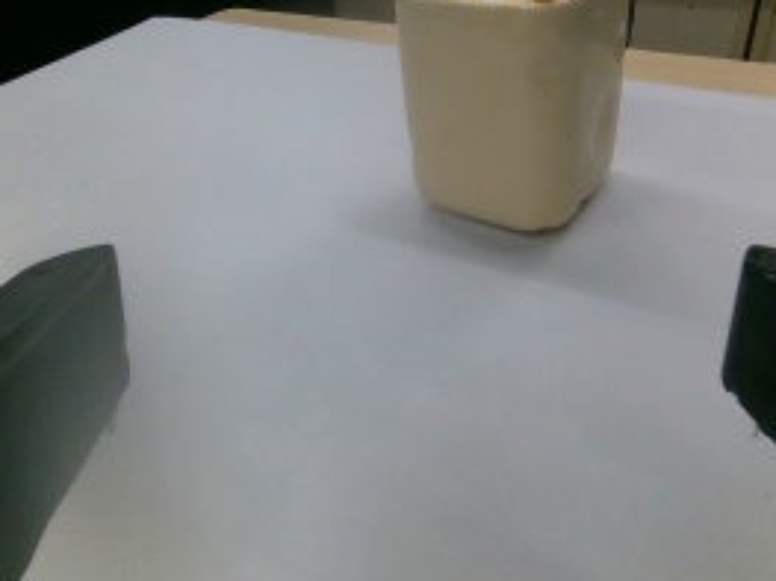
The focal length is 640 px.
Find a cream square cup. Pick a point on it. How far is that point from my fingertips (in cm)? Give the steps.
Where the fingertips would meet: at (415, 262), depth ≈ 11.2 cm
Cream square cup: at (511, 57), depth ≈ 24.8 cm
Ahead = object depth - fingertip depth = 24.8 - 11.2 = 13.6 cm
Right of the fingertips ≈ 4.8 cm
Down from the fingertips ≈ -7.1 cm
Total distance = sqrt(ahead^2 + right^2 + down^2) = sqrt(13.6^2 + 4.8^2 + (-7.1)^2) = 16.1 cm
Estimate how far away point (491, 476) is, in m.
0.205
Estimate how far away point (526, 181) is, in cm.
27.7
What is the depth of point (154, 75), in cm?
54.4
